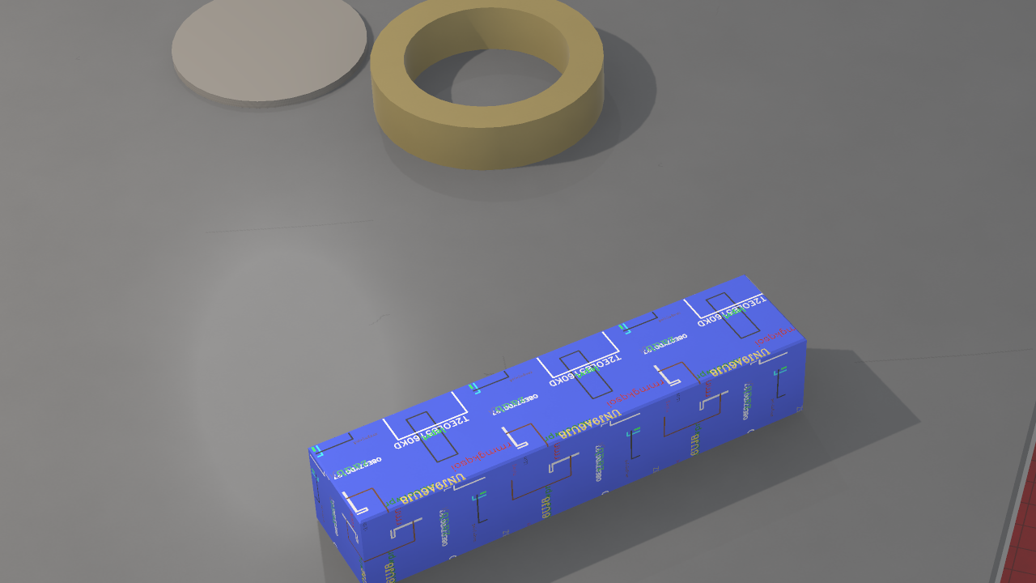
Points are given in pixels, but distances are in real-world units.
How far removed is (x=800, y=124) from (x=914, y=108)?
5.3cm

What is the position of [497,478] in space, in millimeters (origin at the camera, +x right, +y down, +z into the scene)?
(-8, 70, 926)

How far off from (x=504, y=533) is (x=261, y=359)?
0.470 ft

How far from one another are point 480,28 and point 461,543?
1.057 feet

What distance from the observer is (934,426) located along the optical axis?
98.5 cm

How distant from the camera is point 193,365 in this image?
102.6 cm

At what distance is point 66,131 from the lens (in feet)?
3.759

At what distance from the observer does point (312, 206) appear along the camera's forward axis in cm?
109.9

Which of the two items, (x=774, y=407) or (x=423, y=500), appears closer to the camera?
(x=423, y=500)

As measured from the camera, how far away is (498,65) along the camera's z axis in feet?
3.847

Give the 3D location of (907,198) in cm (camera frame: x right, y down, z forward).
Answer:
(17.1, -4.1, 109.0)

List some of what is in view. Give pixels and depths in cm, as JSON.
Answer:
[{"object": "box", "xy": [556, 431], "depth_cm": 93.4}, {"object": "coaster", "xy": [269, 50], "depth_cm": 118.1}]

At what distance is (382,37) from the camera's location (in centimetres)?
115.1

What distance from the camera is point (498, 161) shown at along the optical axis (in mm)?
1112

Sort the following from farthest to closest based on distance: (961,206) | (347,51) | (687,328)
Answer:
(347,51) > (961,206) > (687,328)

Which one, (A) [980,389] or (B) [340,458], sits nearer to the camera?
(B) [340,458]

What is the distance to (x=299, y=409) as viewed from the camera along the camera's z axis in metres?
1.004

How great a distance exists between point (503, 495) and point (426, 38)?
303 millimetres
